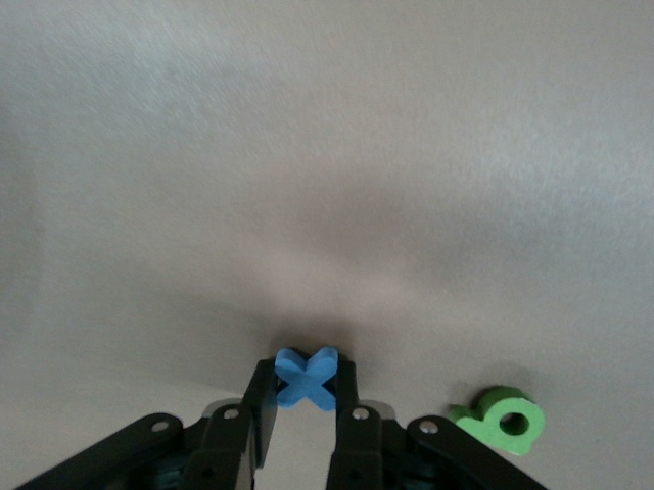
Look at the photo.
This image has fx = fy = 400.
distance from the green letter at [505, 420] to the surface at [279, 363] (centimeters)? Roughly is fine. Just the number.
Answer:
10
Work out how far the green letter at [505, 420] is from the camera's viewpoint. Measure in centimeters. Roughly is fine. Just the number.
Answer:
16
How far away does the surface at [279, 363] sit from the point where this was shot (centimeters)? Roughly is fine. Just the number.
Answer:
15
Is the separation between the surface at [56, 208] and the camera under 20 centimetres?
Answer:
Yes.
Quick one: the surface at [626, 132] or the surface at [568, 474], which is farther out from the camera?
Answer:
surface at [568, 474]
